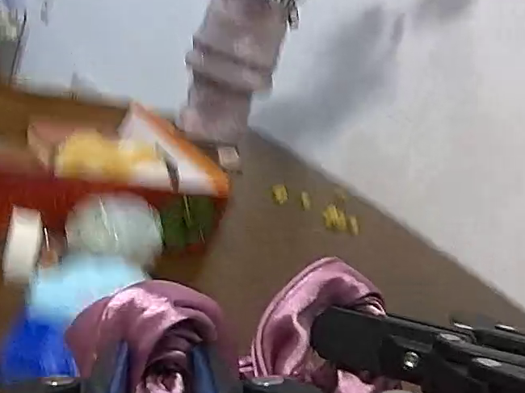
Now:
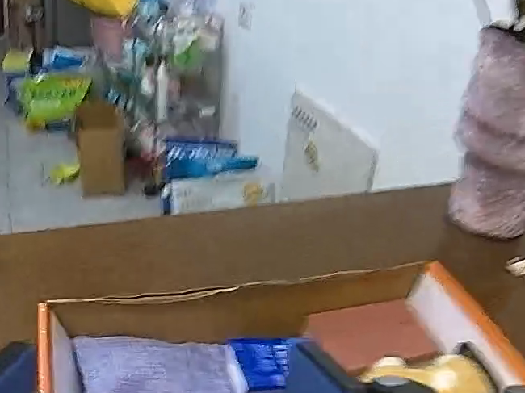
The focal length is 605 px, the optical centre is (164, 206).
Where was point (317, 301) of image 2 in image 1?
[44, 110]
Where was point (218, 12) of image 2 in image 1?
[24, 7]
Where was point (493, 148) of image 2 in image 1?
[213, 66]
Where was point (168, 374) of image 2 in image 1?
out of view
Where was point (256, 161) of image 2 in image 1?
hidden
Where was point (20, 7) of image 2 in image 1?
out of view
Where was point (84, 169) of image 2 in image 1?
out of view
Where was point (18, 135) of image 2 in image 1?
out of view
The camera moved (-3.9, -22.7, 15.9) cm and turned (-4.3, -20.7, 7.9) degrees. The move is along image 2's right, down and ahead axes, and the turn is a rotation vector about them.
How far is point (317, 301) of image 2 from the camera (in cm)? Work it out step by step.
Match in image 1: (44, 110)
Lens distortion: too large to triangulate
Depth ≈ 47.8 cm
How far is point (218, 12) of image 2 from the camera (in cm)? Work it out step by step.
Match in image 1: (24, 7)
Lens distortion: too large to triangulate
Depth ≈ 210.2 cm
